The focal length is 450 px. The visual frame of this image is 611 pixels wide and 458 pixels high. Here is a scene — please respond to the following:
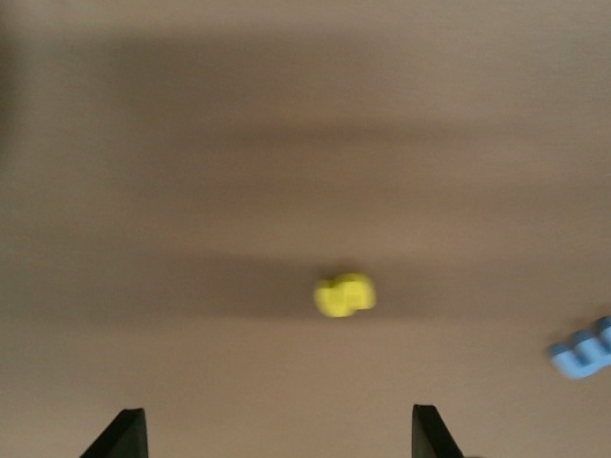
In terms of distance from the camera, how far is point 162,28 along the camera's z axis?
0.584 ft

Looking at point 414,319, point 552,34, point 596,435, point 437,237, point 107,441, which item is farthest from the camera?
point 596,435

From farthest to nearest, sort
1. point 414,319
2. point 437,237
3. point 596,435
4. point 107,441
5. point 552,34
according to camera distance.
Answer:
point 596,435
point 414,319
point 437,237
point 552,34
point 107,441

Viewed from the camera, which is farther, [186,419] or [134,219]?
[186,419]

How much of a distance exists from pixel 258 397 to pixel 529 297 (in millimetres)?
162

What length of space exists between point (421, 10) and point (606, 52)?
0.072 meters

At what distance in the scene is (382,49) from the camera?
0.576ft

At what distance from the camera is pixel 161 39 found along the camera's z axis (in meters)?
0.180

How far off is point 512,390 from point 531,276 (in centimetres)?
7.7

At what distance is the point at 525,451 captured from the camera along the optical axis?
27.1cm

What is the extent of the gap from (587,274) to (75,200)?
248mm

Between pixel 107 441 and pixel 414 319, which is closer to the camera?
pixel 107 441

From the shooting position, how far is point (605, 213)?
198mm

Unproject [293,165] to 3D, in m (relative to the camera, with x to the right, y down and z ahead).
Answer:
(-0.005, -0.028, 0.199)

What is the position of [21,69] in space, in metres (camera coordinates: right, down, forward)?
(-0.118, -0.066, 0.189)

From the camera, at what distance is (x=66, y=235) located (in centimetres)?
22.4

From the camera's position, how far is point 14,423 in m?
0.293

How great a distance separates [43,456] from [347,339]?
0.239 meters

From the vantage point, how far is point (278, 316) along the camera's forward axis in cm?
23.7

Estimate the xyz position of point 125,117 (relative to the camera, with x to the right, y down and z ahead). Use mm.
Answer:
(-77, -48, 195)

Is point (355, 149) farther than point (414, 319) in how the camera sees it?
No

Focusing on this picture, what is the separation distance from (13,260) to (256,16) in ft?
0.577

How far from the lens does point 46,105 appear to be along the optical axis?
195 millimetres
